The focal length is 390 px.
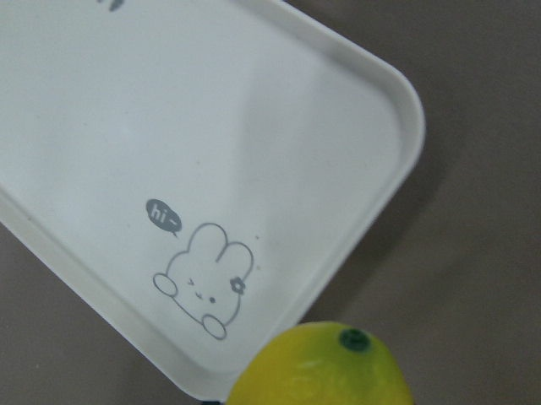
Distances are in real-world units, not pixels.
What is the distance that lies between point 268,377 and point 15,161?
260mm

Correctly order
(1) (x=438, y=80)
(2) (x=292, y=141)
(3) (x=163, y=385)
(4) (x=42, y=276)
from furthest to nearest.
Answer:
(4) (x=42, y=276), (3) (x=163, y=385), (2) (x=292, y=141), (1) (x=438, y=80)

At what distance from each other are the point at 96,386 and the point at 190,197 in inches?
6.42

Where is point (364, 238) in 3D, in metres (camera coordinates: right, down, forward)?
(0.048, 0.019, 0.202)

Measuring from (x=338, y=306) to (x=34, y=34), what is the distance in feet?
0.867

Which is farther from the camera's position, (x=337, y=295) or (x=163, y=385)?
(x=163, y=385)

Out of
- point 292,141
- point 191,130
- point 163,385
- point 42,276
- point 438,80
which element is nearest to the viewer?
point 438,80

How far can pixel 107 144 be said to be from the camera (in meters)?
0.252

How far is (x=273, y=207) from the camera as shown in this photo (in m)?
0.217

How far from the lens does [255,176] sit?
21.9 centimetres

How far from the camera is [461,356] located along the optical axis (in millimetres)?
192

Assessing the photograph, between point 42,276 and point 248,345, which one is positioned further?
point 42,276

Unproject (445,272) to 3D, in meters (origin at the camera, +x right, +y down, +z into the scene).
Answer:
(0.085, 0.035, 0.191)

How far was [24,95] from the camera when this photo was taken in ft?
0.893

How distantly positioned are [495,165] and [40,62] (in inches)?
11.12

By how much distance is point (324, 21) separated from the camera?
7.74 inches

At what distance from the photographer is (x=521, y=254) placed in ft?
0.585

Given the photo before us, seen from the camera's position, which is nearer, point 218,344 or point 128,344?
point 218,344

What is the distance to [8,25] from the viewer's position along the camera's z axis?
0.269 metres

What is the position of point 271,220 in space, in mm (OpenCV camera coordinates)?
(0, 11, 218)

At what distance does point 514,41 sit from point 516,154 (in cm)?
4.9

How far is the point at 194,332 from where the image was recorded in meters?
0.245

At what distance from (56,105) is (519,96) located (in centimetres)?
27.1
